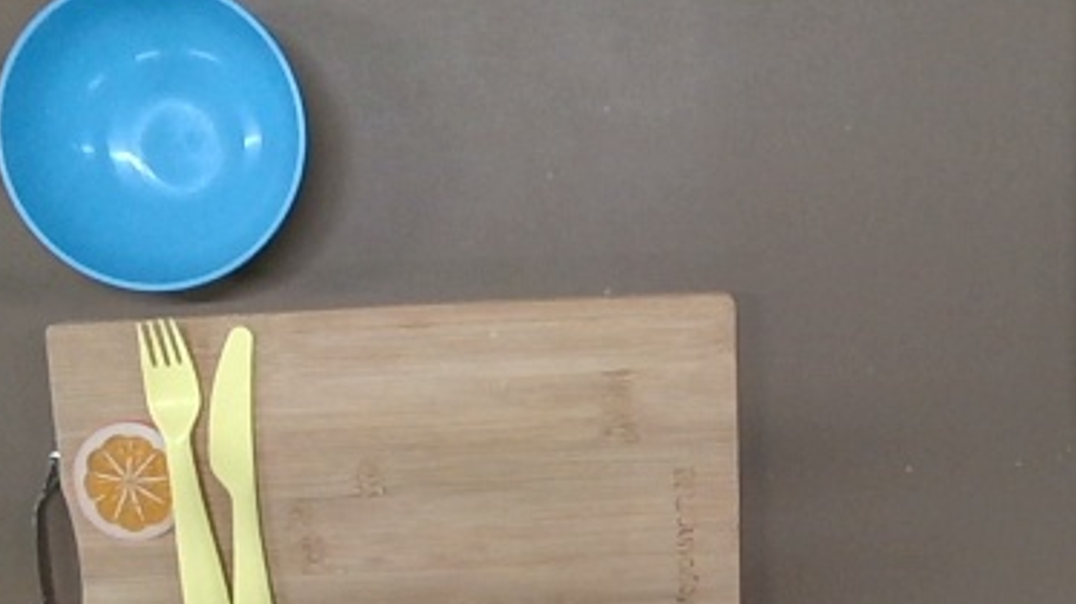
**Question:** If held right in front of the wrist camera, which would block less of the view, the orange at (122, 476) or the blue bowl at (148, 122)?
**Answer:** the orange

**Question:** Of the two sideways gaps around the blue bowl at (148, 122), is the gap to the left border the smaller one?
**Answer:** yes

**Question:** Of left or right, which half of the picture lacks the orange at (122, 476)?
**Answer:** right

